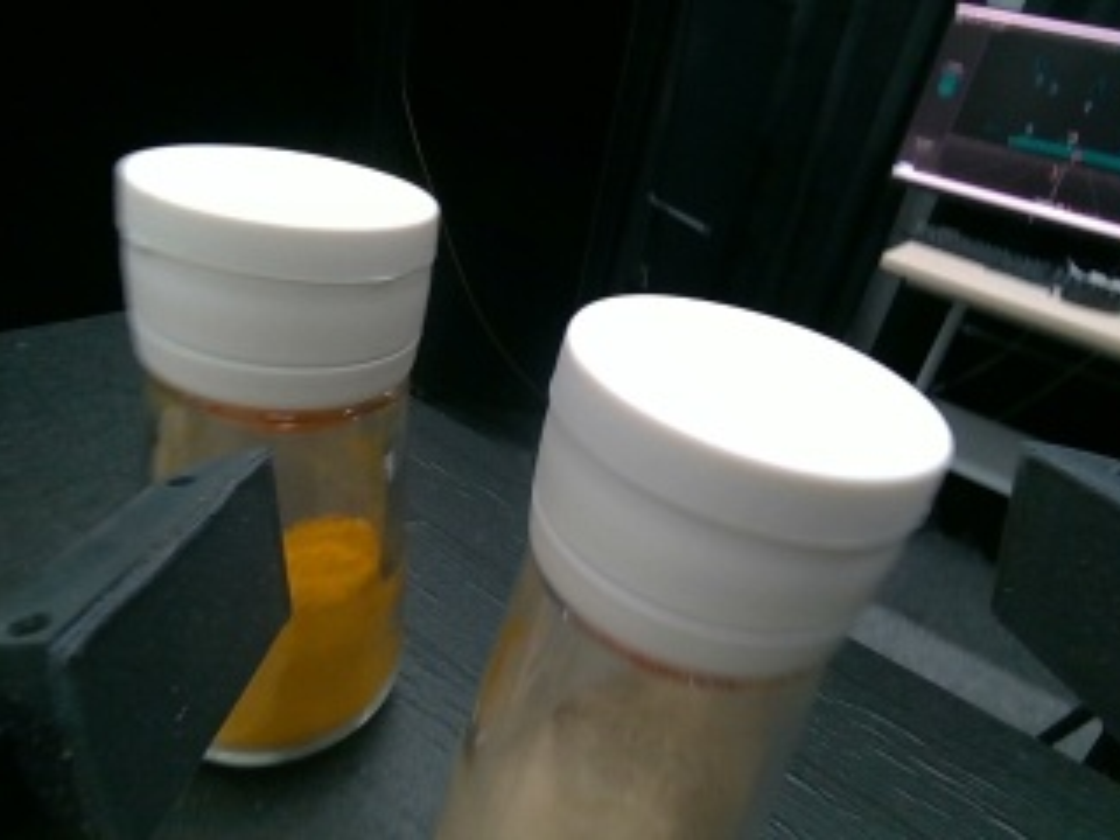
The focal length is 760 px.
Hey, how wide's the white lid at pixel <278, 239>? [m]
0.052 m

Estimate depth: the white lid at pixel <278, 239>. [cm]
12.1 cm

